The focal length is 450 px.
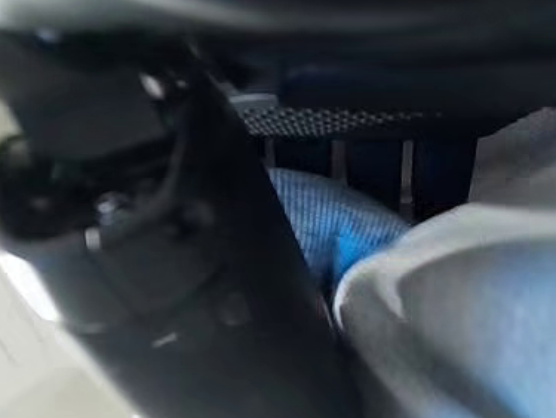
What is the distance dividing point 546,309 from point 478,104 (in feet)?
0.145

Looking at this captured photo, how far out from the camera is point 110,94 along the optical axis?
6.0 cm

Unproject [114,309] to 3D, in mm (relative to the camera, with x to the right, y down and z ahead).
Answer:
(-23, 14, 65)

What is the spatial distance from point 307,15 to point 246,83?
0.65 inches

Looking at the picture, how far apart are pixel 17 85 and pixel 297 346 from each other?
52 millimetres

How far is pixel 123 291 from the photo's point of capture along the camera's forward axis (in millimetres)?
63

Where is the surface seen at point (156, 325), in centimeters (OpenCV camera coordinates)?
(-1.8, 1.7, 6.7)

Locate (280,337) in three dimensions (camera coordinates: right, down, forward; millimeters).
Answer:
(0, 21, 71)

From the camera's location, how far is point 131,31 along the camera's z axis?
60 millimetres

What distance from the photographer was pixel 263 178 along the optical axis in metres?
0.070

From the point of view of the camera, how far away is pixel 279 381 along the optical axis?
0.240 feet

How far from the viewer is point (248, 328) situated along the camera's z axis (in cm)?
6.9

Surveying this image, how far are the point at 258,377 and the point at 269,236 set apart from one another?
0.078 ft

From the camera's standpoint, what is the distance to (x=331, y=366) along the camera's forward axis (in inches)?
3.07

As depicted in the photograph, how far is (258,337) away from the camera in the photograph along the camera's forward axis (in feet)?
0.229

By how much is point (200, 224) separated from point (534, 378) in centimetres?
7.0

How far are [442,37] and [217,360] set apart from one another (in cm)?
5.7

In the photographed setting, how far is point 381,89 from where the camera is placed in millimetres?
69
